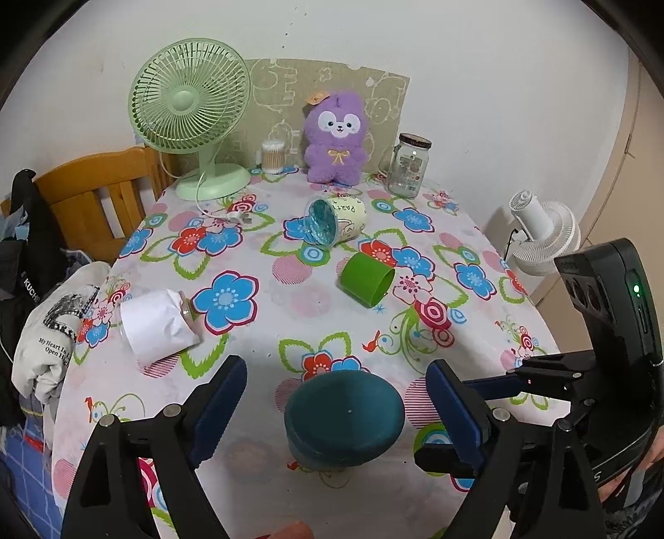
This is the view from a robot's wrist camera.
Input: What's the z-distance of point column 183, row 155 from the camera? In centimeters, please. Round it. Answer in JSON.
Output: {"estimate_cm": 50}
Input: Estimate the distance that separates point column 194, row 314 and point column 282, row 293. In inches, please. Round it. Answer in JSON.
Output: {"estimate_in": 4}
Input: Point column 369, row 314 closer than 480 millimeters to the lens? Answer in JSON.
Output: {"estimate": true}
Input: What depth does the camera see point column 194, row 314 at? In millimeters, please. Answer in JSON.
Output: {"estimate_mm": 265}
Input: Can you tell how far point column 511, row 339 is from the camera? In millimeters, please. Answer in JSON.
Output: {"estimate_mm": 296}
